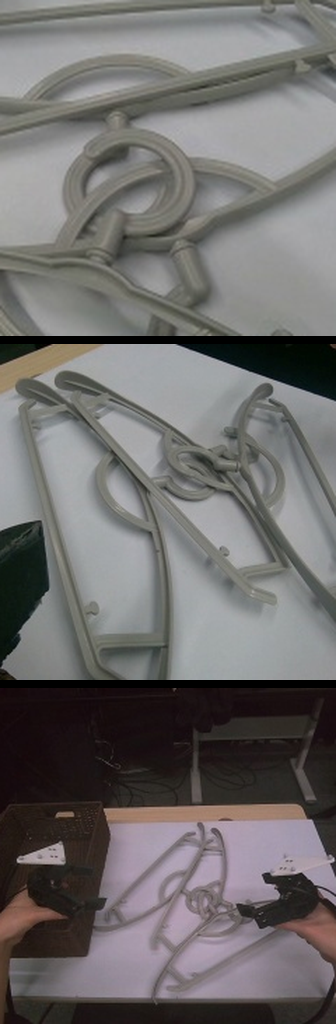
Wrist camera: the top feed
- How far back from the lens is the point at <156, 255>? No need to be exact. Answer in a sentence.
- I'd estimate 241 millimeters.
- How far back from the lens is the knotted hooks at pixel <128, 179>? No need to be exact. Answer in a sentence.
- I'd estimate 266 millimeters.
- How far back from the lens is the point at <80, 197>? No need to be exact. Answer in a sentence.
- I'd estimate 258 millimeters.
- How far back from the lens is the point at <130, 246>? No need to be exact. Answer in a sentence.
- I'd estimate 240 millimeters.
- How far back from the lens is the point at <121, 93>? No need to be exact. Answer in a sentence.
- I'd estimate 291 millimeters.
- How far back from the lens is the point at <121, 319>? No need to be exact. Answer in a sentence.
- I'd estimate 219 millimeters.
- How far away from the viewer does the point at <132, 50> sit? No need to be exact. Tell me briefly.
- Depth: 343 millimeters.
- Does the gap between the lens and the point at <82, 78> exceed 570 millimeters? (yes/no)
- no
